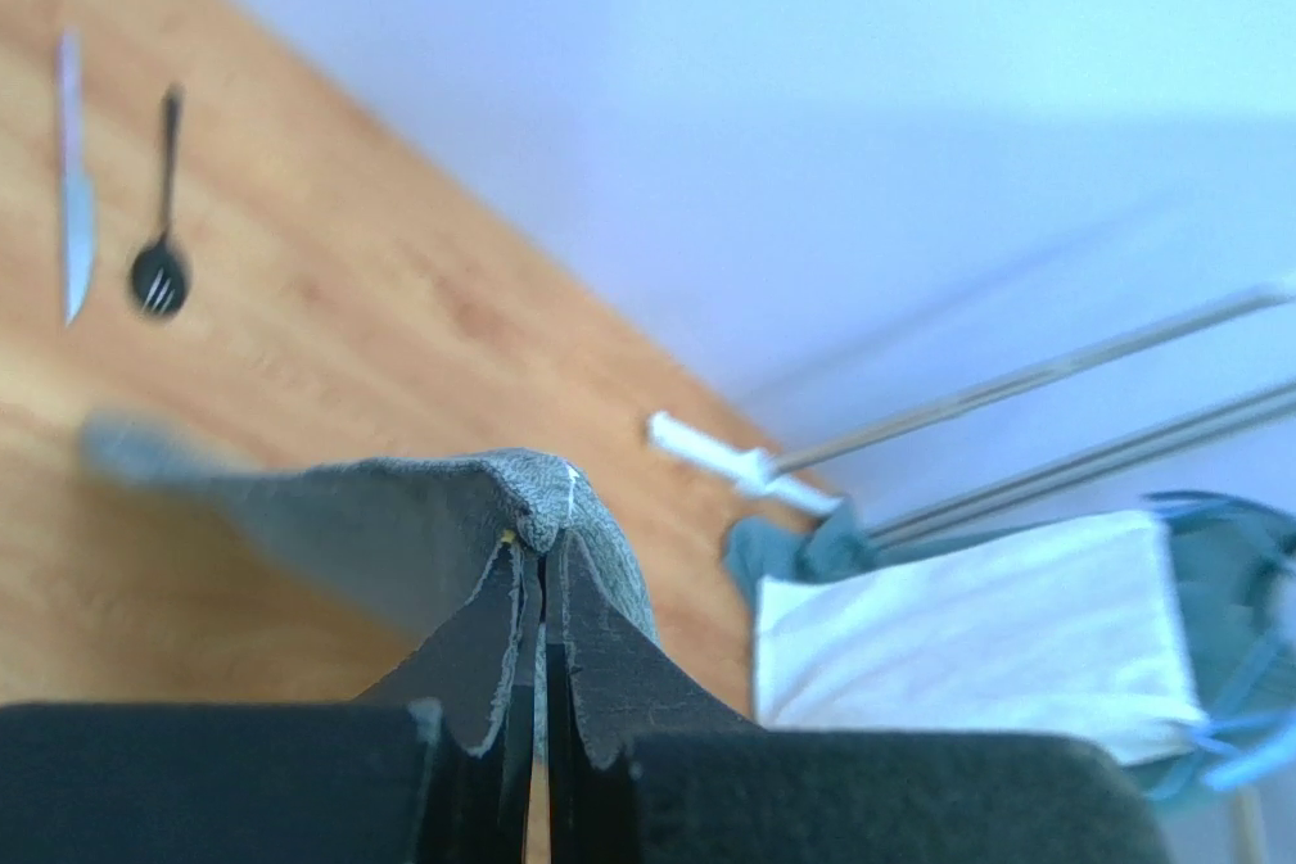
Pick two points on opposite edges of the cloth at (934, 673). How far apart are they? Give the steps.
Physical size: about 36.1 cm
Edge pixels: (757, 708), (1179, 627)
Size in pixels = sqrt((1179 - 757)^2 + (708 - 627)^2) = 430 px
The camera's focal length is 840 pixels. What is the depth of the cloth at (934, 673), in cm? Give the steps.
Depth = focal length * physical size / size in pixels = 840 * 36.1 / 430 = 70.5 cm
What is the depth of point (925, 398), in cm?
99.8
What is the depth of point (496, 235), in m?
0.852
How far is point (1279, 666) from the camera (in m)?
0.570
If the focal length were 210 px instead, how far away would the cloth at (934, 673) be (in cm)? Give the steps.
Depth = focal length * physical size / size in pixels = 210 * 36.1 / 430 = 17.6 cm
